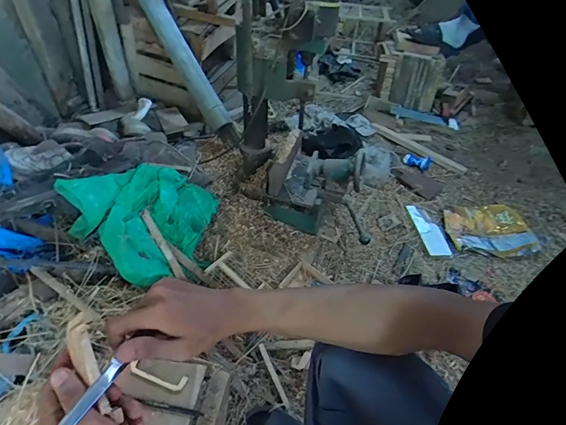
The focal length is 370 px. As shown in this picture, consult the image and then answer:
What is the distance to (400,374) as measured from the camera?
0.425m

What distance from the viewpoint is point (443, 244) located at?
119.9cm

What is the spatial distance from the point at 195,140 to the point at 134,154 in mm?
279

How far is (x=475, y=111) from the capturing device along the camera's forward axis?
188.8 cm

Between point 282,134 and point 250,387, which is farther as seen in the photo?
point 282,134

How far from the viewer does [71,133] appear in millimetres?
1285

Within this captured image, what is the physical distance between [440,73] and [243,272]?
1.656 metres

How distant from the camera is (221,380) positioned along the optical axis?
0.684 metres

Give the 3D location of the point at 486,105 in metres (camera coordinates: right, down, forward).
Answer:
(1.060, -0.558, 1.938)

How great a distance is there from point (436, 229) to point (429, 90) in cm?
106.6

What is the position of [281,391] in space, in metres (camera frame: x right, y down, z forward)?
(-0.003, 0.403, 0.839)

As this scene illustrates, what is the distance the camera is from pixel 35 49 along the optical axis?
4.320ft

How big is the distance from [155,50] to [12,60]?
484mm

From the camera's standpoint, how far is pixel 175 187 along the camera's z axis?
104.2 cm

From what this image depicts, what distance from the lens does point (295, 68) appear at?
0.894 m

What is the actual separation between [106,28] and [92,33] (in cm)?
6.6

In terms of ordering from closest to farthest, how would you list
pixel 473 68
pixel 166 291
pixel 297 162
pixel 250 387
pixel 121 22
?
1. pixel 166 291
2. pixel 250 387
3. pixel 297 162
4. pixel 121 22
5. pixel 473 68

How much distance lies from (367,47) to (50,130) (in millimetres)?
1846

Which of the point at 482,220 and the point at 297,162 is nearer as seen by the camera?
the point at 297,162

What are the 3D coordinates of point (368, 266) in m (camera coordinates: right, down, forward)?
(0.252, 0.161, 1.102)

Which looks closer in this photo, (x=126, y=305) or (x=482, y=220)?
(x=126, y=305)

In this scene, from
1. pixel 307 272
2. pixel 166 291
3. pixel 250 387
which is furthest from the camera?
pixel 307 272

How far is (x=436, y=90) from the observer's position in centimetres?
200.2
